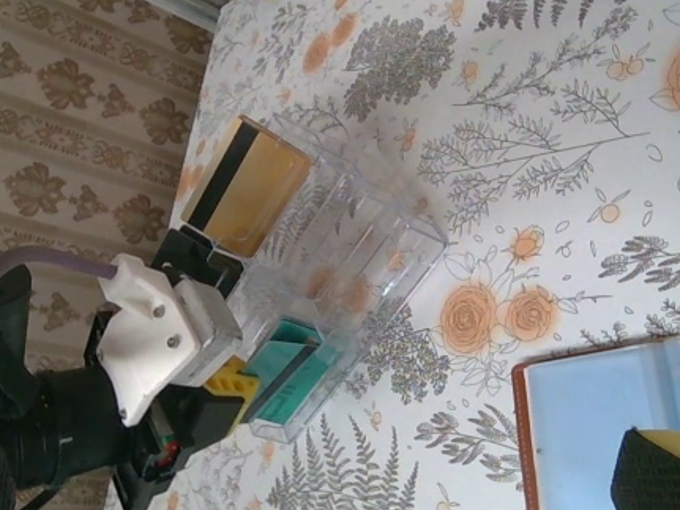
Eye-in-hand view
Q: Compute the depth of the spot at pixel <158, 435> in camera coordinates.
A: 31.9 centimeters.
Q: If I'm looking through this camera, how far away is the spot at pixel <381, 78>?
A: 48.4 centimeters.
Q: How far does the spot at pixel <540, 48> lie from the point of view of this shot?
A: 36.2 centimeters.
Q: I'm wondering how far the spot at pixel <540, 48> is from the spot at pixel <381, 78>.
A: 15.0 centimeters.
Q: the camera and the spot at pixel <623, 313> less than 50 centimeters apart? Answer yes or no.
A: Yes.
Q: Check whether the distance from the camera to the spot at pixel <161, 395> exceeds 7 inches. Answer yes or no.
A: Yes.
